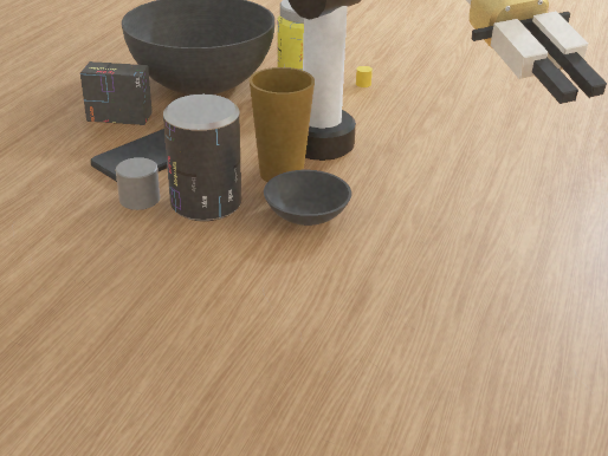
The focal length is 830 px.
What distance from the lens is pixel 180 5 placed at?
1149 millimetres

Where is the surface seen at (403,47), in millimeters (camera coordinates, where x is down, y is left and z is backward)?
(-270, -150, -1237)

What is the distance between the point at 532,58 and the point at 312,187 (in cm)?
26.1

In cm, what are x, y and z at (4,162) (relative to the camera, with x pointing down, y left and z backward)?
(-7.4, 33.7, -92.7)

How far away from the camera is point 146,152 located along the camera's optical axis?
935mm

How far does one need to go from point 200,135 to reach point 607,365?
41.1 centimetres

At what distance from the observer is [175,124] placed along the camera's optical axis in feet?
2.557

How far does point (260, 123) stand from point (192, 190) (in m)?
0.108

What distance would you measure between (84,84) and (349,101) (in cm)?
33.5

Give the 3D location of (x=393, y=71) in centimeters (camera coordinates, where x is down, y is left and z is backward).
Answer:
(-22.1, -12.6, -116.3)

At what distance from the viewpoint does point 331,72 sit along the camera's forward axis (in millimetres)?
901

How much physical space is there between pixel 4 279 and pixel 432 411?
0.401m

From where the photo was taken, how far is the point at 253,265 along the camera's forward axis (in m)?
0.776

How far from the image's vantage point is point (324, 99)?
3.011 feet

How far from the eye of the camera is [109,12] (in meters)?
1.339

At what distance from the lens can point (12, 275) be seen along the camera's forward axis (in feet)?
2.477

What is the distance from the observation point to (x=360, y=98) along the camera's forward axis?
1.086 metres
